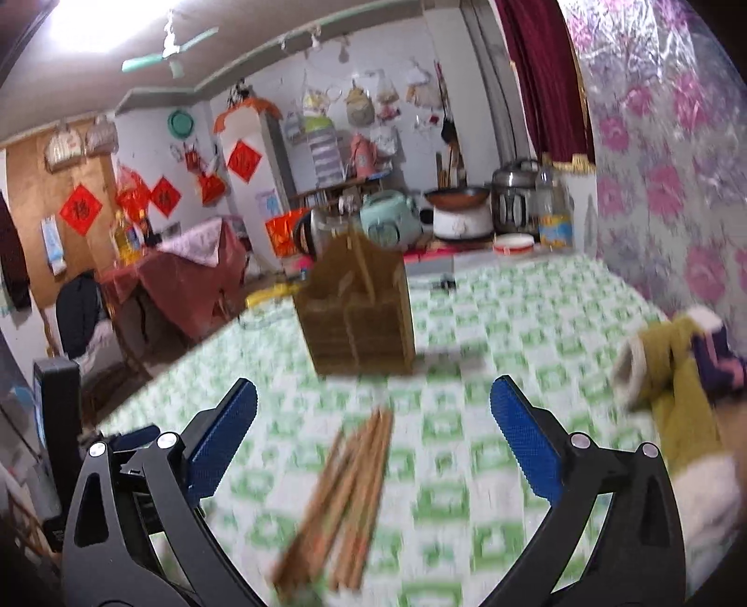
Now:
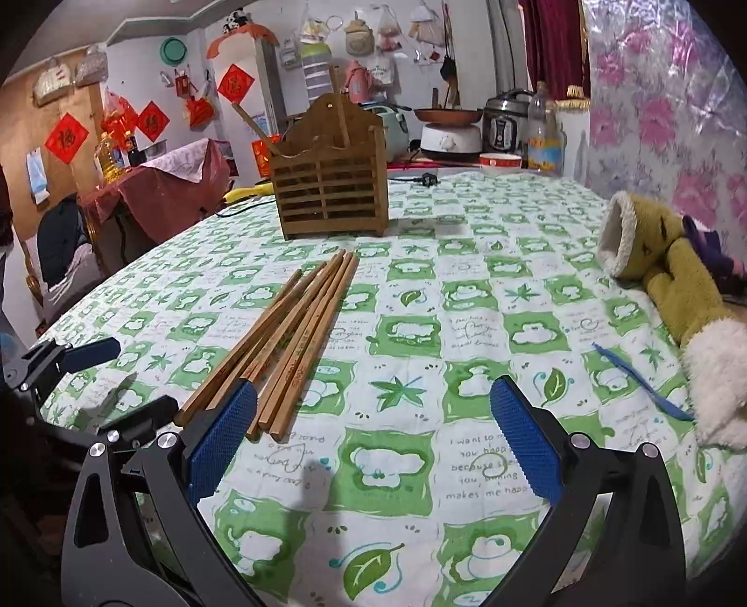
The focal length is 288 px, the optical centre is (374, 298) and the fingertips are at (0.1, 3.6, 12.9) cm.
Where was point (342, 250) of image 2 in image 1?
[378, 406]
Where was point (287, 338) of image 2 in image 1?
[345, 508]
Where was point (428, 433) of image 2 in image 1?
[460, 581]
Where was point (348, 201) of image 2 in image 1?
[377, 344]
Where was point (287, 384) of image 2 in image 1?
[353, 550]
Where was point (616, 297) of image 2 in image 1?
[622, 431]
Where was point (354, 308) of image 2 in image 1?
[397, 477]
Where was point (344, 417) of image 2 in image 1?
[401, 575]
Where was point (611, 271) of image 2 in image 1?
[621, 403]
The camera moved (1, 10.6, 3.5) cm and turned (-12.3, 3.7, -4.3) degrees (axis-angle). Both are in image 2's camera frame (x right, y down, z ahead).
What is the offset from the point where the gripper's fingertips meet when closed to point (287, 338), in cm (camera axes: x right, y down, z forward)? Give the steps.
In image 1: (345, 508)
Lens distortion: too large to triangulate
Estimated depth ≈ 19.9 cm
Right of the camera ≈ -6.2 cm
Down from the camera ≈ 2.8 cm
Offset = (right, down, depth) - fingertips = (-6.2, 2.8, 19.9) - (0.1, 3.6, 12.9) = (-6.3, -0.8, 7.0) cm
Between the fingers? no
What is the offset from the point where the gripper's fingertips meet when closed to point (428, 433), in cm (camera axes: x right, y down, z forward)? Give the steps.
In image 1: (460, 581)
Lens distortion: too large to triangulate
Estimated depth ≈ 12.6 cm
Right of the camera ≈ 2.6 cm
Down from the camera ≈ 6.5 cm
Offset = (right, down, depth) - fingertips = (2.6, 6.5, 12.6) - (0.1, 3.6, 12.9) = (2.5, 2.9, -0.3) cm
Between the fingers? no
